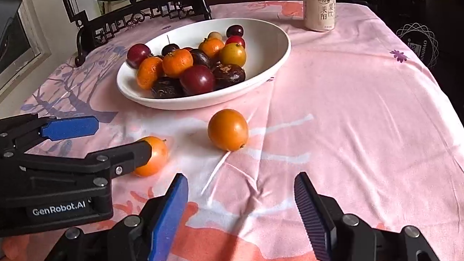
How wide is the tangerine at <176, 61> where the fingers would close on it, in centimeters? 3.8 centimeters
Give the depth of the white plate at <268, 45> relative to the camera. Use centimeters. 32.7 centimeters
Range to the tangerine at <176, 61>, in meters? 0.243 meters
